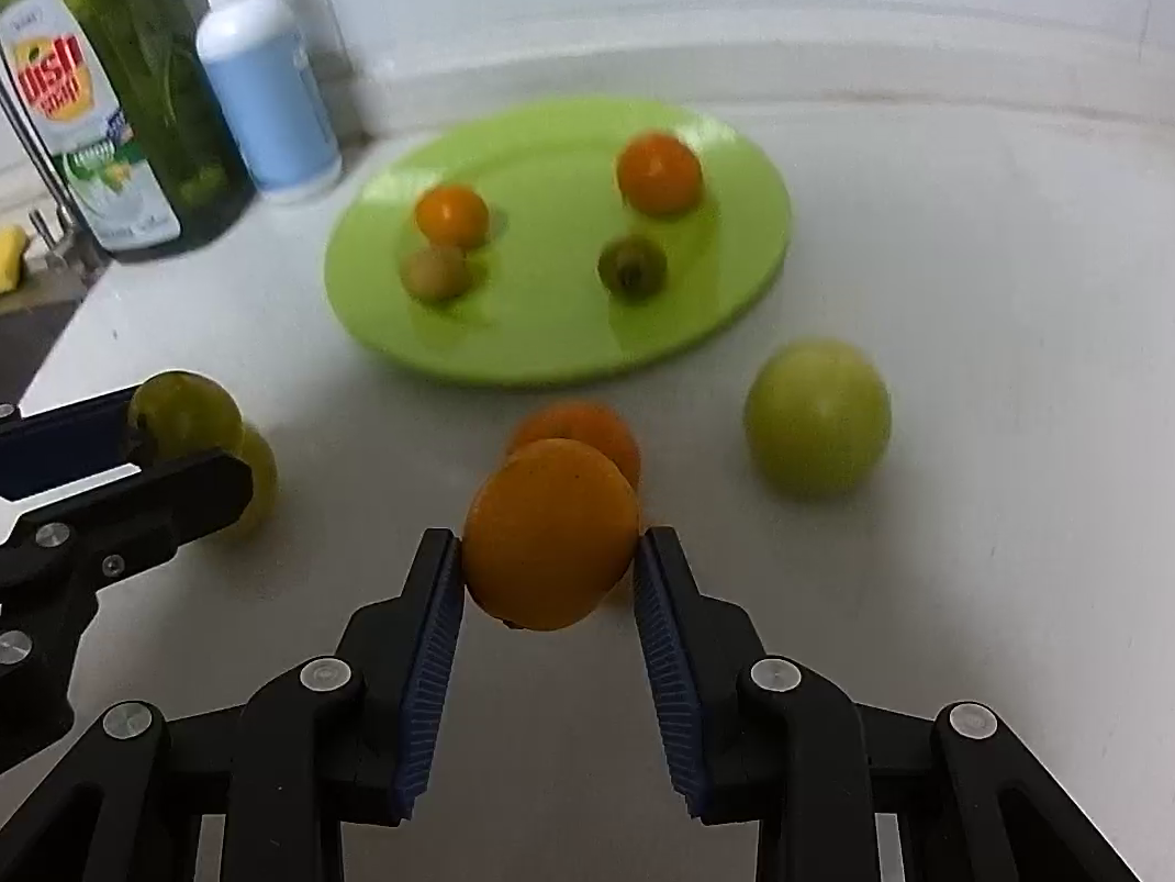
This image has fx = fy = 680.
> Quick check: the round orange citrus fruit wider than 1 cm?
Yes
